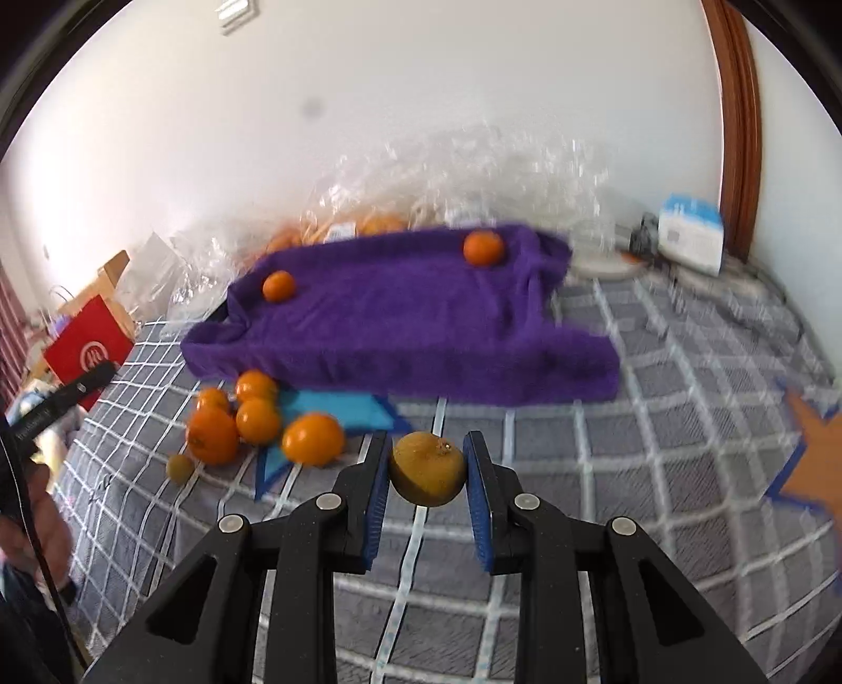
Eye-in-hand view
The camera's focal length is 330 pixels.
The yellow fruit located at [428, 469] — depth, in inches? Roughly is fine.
around 4 in
